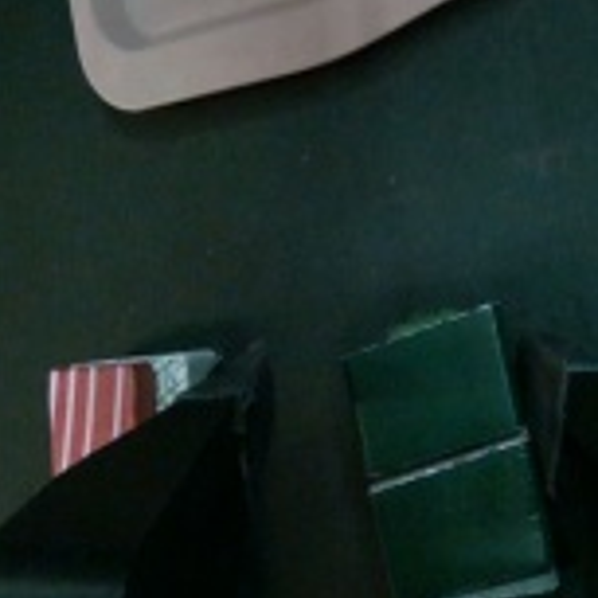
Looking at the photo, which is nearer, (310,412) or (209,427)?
(209,427)

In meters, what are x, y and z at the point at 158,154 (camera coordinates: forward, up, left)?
(0.192, 0.033, 0.042)

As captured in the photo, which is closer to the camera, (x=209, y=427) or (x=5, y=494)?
(x=209, y=427)

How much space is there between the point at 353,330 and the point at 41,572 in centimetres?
11.1

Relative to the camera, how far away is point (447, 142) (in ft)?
0.56

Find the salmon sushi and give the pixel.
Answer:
[130,408]

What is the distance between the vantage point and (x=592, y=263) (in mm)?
160

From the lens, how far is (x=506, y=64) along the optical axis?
0.17 m

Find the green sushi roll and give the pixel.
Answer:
(455, 517)

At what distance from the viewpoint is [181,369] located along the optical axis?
0.16 meters

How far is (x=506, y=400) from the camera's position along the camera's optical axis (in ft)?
0.41

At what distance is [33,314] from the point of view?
0.20m

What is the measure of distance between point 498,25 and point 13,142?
0.15 metres

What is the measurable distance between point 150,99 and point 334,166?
55 millimetres

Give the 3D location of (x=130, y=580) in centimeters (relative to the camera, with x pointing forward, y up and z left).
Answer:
(7.4, -2.5, 1.9)

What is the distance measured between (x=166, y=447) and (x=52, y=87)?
13.6 cm

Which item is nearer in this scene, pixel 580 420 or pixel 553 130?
pixel 580 420

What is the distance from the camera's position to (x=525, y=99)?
16.6cm

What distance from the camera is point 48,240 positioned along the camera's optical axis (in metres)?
0.20
